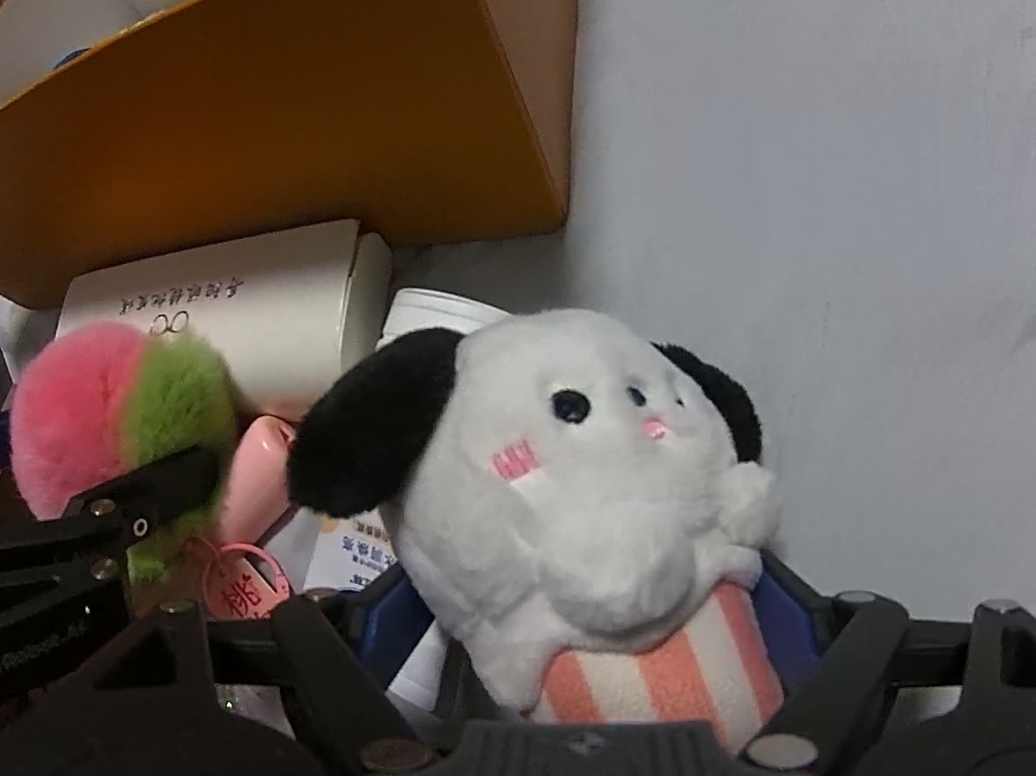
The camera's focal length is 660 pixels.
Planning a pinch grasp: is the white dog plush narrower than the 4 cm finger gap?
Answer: nope
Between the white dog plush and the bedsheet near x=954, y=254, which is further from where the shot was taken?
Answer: the bedsheet
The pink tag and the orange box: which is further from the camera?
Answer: the pink tag
